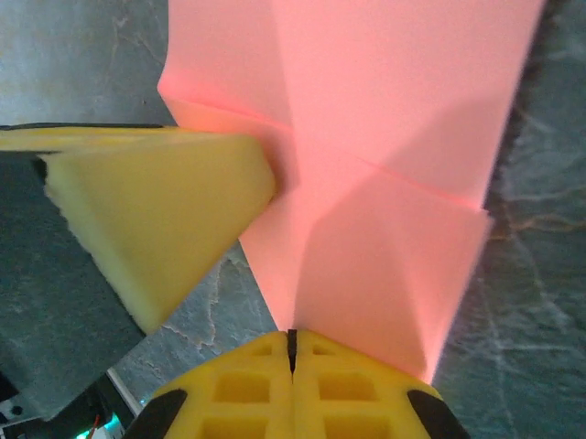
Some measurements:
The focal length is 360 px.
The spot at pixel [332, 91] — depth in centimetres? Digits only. 6.7
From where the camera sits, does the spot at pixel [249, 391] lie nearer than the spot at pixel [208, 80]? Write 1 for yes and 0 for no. 1
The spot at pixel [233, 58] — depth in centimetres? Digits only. 8.5
